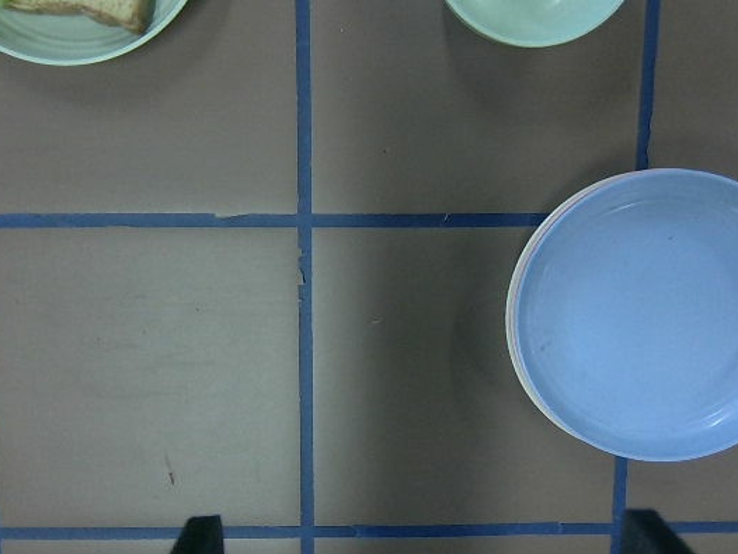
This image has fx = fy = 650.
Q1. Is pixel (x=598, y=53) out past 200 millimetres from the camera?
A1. yep

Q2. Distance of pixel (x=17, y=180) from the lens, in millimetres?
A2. about 464 millimetres

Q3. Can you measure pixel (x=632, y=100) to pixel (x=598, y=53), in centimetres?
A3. about 4.0 centimetres

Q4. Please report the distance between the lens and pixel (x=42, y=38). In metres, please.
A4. about 0.441 metres

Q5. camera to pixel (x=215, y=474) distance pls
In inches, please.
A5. about 19.4 inches

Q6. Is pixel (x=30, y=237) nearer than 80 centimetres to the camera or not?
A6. yep

